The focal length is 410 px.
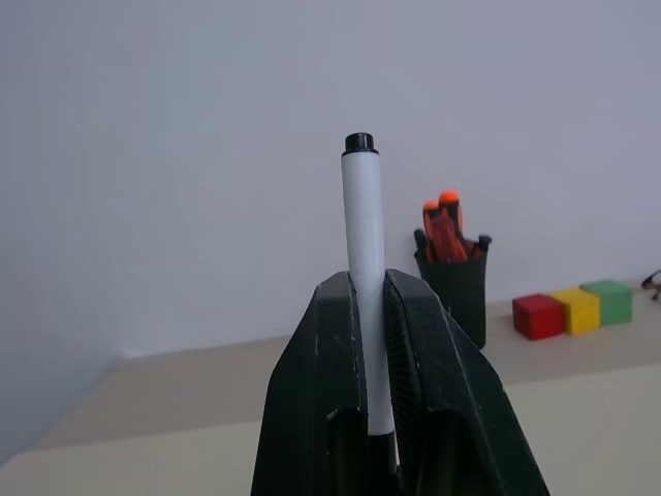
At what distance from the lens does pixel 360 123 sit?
21.07 inches

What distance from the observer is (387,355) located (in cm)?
8.6

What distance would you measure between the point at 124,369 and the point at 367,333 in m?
0.594

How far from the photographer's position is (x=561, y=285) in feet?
1.907

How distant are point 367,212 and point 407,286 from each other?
0.022m

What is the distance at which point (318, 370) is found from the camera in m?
0.064

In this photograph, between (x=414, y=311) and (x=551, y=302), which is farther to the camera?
(x=551, y=302)

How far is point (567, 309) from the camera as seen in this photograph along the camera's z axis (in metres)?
0.476

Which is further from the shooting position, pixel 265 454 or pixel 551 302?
pixel 551 302

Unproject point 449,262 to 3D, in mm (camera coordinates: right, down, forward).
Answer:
(131, 16, 455)

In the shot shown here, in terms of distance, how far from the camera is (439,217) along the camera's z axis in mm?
481

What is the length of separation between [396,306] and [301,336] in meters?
0.020

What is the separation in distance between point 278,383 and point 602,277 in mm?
650

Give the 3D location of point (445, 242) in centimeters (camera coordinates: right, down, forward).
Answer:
(12.6, -0.7, 45.4)

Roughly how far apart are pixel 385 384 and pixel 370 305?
18mm

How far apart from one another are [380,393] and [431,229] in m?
0.388

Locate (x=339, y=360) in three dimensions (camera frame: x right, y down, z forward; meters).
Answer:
(0.001, 0.018, 0.065)

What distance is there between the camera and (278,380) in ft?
0.216

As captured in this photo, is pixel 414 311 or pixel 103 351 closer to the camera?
pixel 414 311

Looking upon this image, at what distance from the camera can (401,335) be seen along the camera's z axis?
0.240ft

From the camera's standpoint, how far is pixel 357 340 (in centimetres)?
7.2
